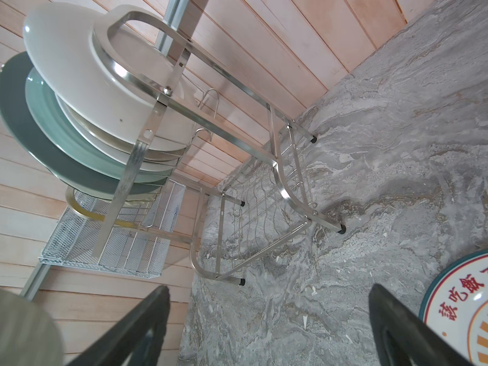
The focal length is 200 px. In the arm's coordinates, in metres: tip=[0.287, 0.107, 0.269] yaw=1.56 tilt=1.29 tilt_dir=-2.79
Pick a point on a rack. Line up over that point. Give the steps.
Rack: at (271, 159)
Where the gripper would land: (444, 324)
Gap right in the image ≈ -0.095 m
Gap up in the image ≈ 0.200 m
Image right, in the arm's axes = (cos(yaw), sin(yaw)) = (cos(1.56), sin(1.56)) = (0.011, 1.000)
Image up, in the arm's axes = (-sin(yaw), cos(yaw)) = (-1.000, 0.011)
Move = gap right × image right + gap up × image up = -0.095 × (0.011, 1.000) + 0.200 × (-1.000, 0.011) = (-0.201, -0.093) m
Goal = tip + move = (0.287, 0.107) + (-0.201, -0.093) = (0.086, 0.014) m
Length of the move = √((-0.201)² + (-0.093)²) = 0.221 m
Lined up before moving (within 0.02 m)? 0.221 ≥ 0.02, so no
